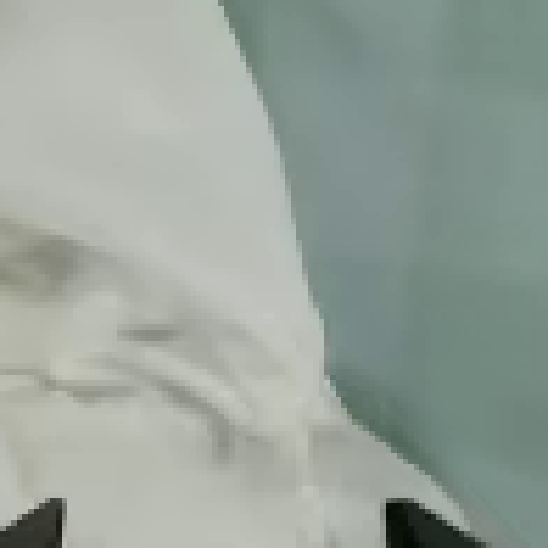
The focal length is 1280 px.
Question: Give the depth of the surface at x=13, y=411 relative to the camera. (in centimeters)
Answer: 29.2

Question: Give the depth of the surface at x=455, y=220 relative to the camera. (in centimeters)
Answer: 29.5

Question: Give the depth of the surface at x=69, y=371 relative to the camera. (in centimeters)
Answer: 29.1

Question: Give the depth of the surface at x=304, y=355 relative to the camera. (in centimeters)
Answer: 29.3

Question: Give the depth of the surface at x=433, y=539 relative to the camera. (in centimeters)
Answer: 17.7

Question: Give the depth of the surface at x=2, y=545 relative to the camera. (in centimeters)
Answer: 17.1

